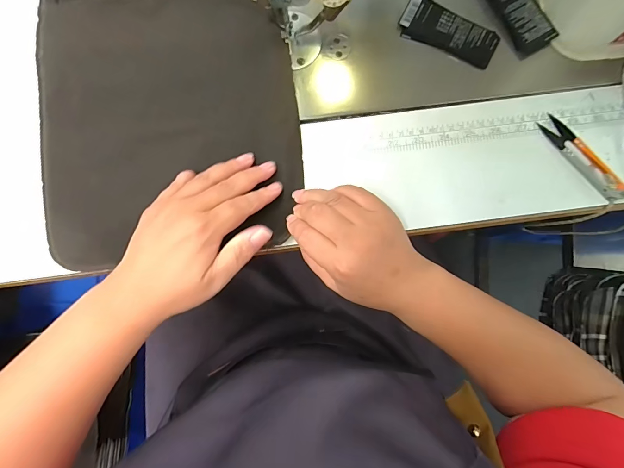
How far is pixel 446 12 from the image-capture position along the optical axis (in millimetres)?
324

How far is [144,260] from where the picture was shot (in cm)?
26.1

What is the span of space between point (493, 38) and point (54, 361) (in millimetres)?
479

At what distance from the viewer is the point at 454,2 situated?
12.88 inches

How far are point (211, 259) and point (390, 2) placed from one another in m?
0.312

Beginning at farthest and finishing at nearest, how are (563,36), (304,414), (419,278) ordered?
(563,36)
(419,278)
(304,414)

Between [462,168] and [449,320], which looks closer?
[449,320]

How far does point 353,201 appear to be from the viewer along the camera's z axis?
27.1 cm

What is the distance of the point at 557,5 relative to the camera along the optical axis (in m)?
0.312

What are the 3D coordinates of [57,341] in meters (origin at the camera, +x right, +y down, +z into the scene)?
(-0.194, 0.082, 0.254)

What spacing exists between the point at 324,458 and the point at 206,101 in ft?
1.057

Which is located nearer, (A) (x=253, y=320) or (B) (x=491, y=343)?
(B) (x=491, y=343)

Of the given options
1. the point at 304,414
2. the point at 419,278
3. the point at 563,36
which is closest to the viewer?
the point at 304,414

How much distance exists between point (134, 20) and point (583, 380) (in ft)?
1.751

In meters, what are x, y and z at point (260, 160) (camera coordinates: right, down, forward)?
(-0.049, -0.070, 0.315)

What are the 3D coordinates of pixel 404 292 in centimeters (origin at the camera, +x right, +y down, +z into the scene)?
(8.2, 5.2, 28.5)

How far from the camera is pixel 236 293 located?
495 millimetres

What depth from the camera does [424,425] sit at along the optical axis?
24.1 centimetres

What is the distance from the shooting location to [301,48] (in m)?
0.329

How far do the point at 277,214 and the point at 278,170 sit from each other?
42 mm

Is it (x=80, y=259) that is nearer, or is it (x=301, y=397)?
(x=301, y=397)

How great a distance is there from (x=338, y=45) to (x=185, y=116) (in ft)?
0.550

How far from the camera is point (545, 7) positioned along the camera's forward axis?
0.323m
